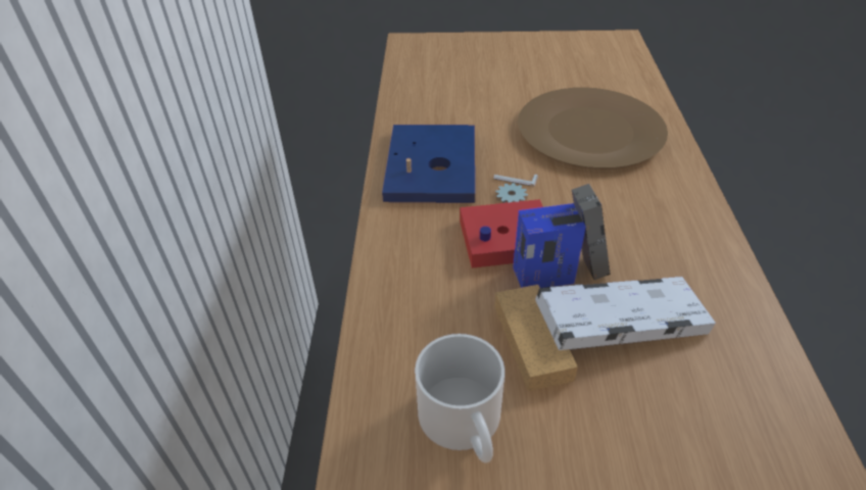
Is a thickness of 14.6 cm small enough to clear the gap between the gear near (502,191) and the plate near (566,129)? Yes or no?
No.
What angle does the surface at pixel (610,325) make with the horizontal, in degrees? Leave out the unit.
9
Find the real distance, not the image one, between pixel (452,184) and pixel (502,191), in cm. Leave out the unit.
7.7
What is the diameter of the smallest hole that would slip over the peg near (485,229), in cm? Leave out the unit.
1.6
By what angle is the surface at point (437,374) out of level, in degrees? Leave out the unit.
90
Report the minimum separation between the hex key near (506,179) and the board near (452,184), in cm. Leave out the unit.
2.9
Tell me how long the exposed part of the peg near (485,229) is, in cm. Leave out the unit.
1.4
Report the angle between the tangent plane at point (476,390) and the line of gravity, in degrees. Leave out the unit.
90
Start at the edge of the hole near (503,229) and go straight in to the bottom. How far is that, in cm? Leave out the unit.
1.1
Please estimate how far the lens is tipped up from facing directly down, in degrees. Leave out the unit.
47
